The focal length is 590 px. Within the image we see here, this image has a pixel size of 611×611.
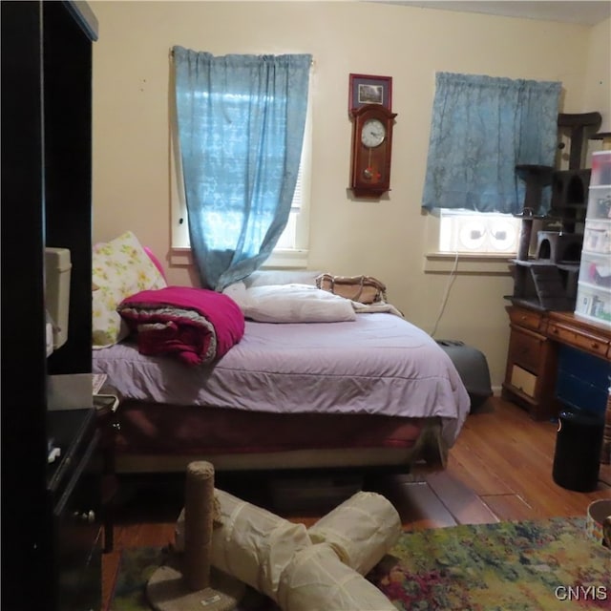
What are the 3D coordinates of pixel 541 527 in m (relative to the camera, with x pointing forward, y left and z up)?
(2.39, -0.95, -0.90)

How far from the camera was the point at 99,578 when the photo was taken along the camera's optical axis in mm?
1589

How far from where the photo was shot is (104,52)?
129 inches

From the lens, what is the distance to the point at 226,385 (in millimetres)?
2291

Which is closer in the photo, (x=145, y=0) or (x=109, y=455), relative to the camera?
(x=109, y=455)

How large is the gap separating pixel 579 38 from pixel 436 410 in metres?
2.79

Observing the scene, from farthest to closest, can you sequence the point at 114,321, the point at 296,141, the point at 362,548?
the point at 296,141 > the point at 114,321 > the point at 362,548

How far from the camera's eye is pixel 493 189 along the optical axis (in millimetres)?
3693

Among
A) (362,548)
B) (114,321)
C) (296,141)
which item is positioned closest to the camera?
(362,548)

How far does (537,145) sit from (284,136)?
161cm

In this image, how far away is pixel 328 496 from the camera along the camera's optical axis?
251 centimetres

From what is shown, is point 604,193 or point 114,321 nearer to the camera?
point 114,321

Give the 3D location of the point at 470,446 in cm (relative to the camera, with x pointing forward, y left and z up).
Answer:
(320, -89, -76)

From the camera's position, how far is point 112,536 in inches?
84.0

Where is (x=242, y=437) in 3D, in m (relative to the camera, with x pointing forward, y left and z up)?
(2.34, 0.25, -0.52)

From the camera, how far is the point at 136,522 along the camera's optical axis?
235 centimetres

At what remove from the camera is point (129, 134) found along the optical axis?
3365mm

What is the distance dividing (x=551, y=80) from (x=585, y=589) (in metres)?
3.01

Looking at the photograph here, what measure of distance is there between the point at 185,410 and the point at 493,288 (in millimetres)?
2430

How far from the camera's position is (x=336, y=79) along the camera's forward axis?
138 inches

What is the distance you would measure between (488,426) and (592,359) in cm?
69

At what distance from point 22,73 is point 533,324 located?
3295 millimetres

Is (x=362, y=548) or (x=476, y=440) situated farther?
(x=476, y=440)
